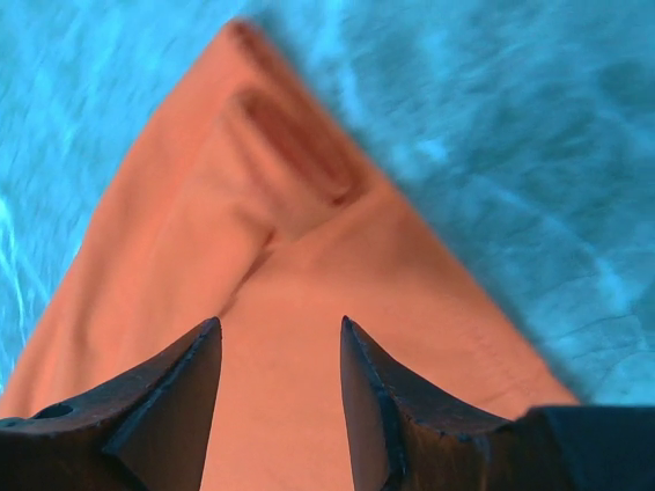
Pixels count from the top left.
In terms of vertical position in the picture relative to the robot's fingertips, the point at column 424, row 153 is further up.
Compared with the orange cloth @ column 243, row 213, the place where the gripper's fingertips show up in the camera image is lower.
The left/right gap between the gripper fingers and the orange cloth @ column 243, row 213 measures 1.4 centimeters to the left.
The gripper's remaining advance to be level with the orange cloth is 4.4 centimeters.
